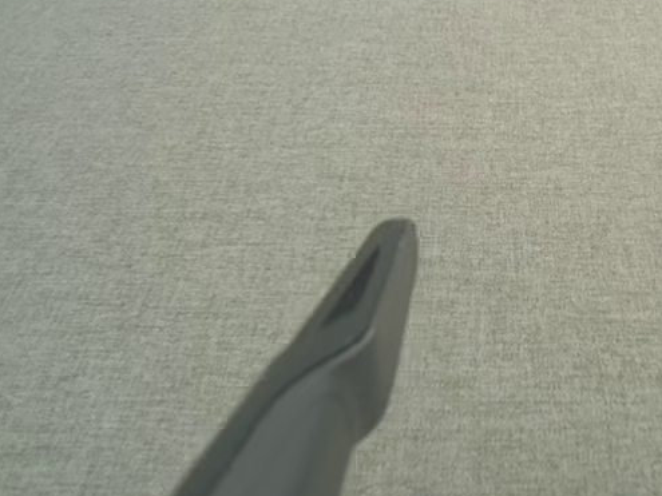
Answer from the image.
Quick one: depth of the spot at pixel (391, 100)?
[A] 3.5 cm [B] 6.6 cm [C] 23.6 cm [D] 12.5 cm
[C]
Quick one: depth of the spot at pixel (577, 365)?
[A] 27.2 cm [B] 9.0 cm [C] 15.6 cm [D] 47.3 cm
[C]
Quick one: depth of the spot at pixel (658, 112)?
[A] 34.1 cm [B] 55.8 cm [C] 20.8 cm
[C]
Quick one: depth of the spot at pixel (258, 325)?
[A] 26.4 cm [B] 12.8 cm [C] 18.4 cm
[C]
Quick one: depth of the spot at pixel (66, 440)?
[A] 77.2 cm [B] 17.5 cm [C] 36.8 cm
[B]
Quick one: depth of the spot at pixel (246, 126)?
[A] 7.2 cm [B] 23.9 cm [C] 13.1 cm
[B]
